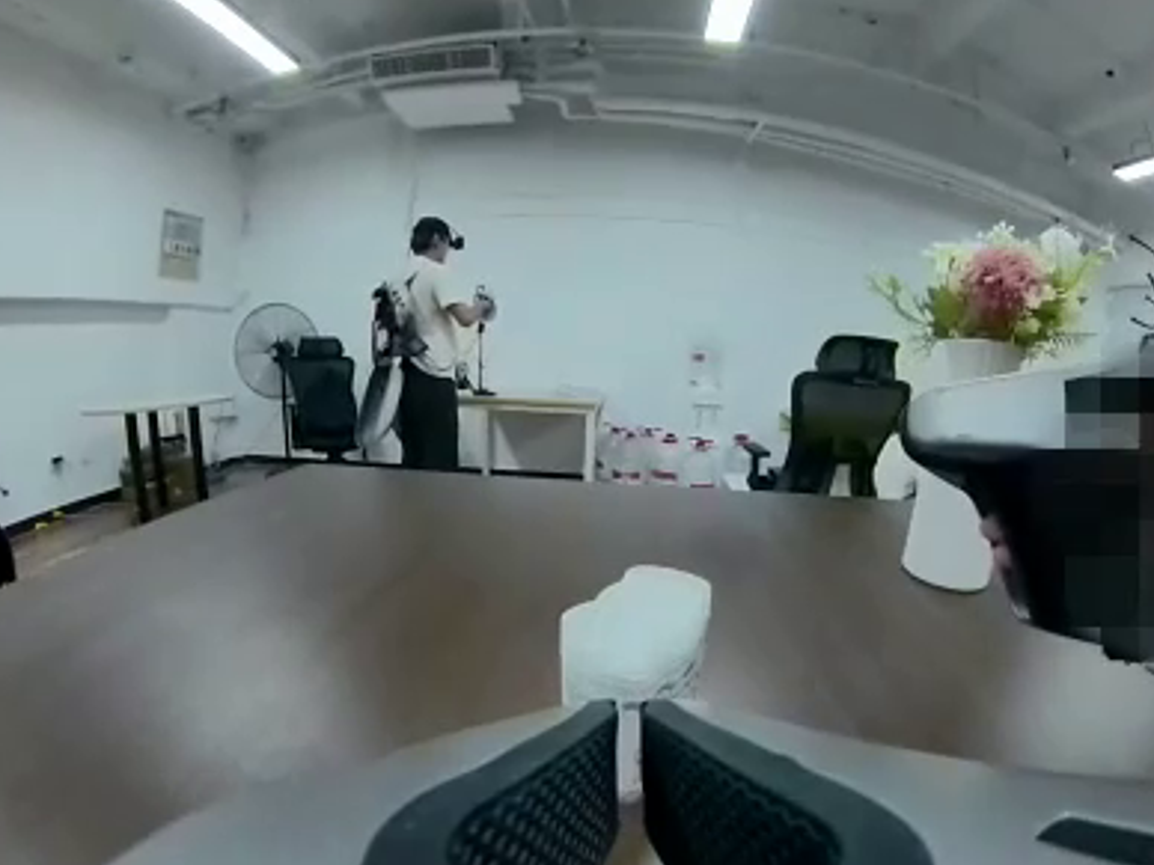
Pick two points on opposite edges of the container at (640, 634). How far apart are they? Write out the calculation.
Actual size ≈ 5.6 cm
Edge pixels: (560, 637), (706, 637)
Apparent size = 706 - 560 = 146 px
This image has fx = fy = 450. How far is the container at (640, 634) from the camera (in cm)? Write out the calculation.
Distance from the camera = focal length × actual size / apparent size = 450 × 5.6 / 146 = 17.3 cm
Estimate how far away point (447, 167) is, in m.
2.826
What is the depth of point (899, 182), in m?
2.816
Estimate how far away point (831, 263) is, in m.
2.958
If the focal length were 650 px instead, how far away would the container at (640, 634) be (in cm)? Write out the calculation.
Distance from the camera = focal length × actual size / apparent size = 650 × 5.6 / 146 = 24.9 cm
